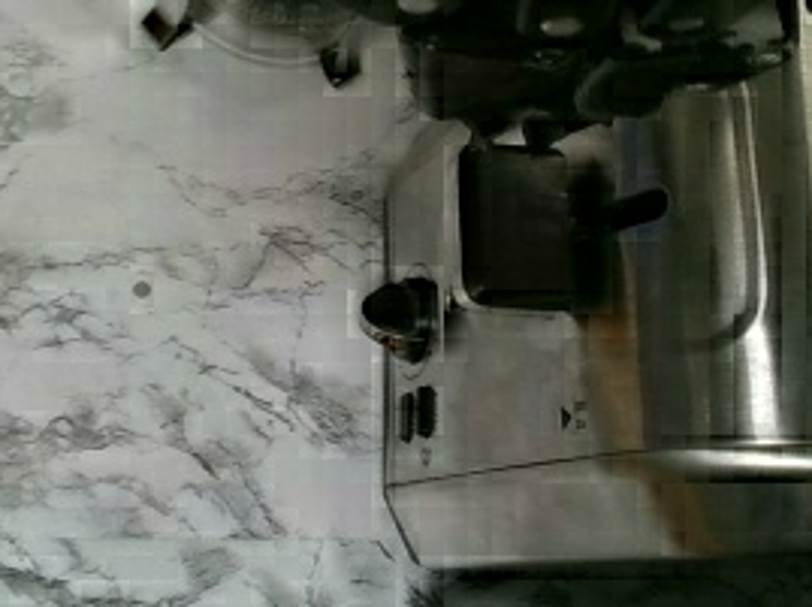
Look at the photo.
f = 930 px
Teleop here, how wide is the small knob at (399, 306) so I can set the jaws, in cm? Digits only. 2.3
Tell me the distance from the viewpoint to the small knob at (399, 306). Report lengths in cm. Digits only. 29.9
